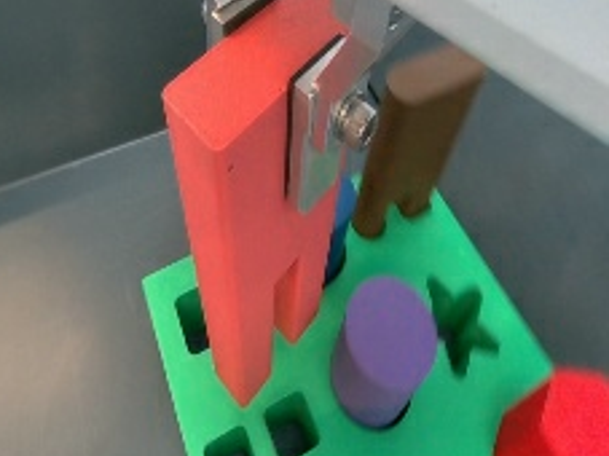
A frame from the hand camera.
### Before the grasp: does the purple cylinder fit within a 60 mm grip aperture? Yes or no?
Yes

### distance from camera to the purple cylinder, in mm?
220

